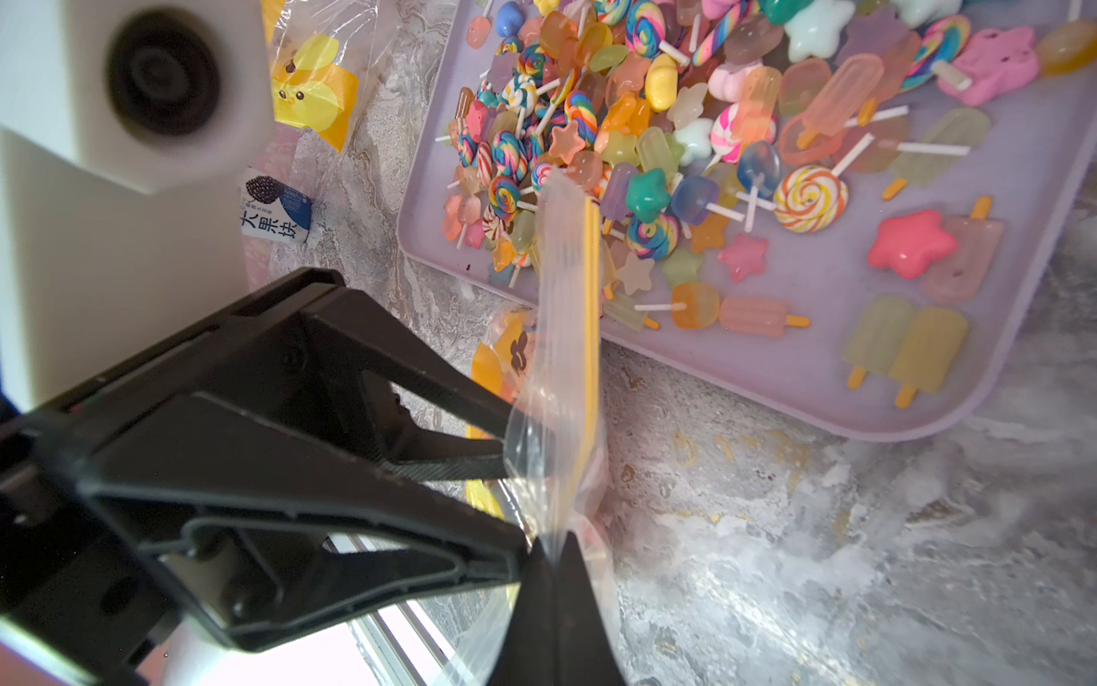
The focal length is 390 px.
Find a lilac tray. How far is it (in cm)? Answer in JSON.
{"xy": [740, 358], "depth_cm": 17.9}
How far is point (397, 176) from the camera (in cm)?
39.1
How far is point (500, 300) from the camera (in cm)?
28.0
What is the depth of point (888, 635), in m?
0.142
